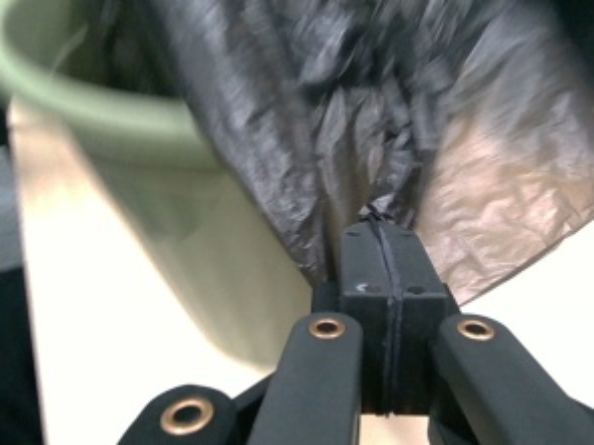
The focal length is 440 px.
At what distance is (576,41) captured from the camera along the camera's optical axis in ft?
4.549

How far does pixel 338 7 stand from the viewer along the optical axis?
13.8 centimetres

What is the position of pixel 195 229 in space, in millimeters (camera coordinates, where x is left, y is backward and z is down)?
(38, -168, 3)

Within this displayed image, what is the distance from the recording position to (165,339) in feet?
0.971

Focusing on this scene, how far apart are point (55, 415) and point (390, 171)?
0.251 metres

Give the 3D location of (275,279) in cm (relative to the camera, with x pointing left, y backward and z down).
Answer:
(0.9, -18.8, 2.5)

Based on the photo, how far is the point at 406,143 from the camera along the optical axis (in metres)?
0.132

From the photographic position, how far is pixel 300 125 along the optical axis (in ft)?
0.394

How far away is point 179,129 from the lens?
0.111 meters

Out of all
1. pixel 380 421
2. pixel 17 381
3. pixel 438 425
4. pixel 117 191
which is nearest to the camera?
pixel 438 425

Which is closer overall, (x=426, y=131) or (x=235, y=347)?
(x=426, y=131)

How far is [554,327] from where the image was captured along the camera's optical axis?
288 mm

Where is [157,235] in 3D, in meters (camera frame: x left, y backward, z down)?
(0.055, -0.179, 0.005)

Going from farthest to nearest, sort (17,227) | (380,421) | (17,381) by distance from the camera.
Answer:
(17,227)
(17,381)
(380,421)

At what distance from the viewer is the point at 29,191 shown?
407 millimetres

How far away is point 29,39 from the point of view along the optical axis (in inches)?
7.43

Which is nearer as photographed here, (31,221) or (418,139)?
(418,139)

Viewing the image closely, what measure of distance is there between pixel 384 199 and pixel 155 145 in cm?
6.8

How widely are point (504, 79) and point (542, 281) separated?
23.1 cm

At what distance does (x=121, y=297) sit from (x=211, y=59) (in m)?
0.250

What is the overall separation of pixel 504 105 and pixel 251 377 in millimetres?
216

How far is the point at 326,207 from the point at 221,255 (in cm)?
7.5

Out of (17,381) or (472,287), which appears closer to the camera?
(472,287)
